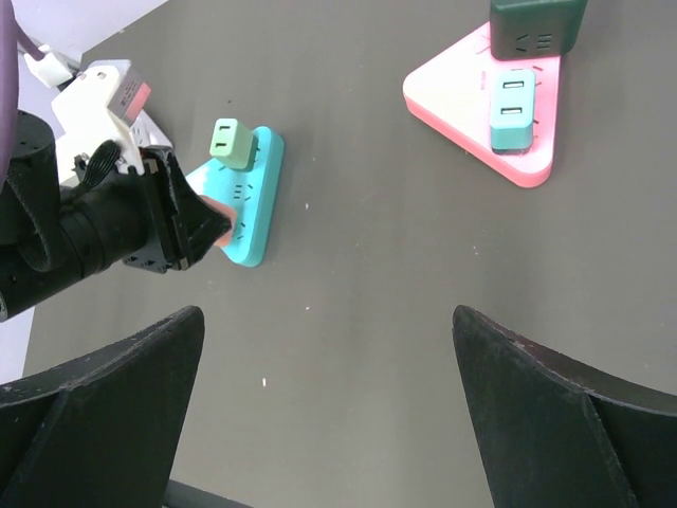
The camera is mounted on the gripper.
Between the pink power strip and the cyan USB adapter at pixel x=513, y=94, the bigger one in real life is the pink power strip.
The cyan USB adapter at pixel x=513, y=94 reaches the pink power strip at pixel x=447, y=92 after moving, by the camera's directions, 2 cm to the left, 3 cm up and 6 cm forward.
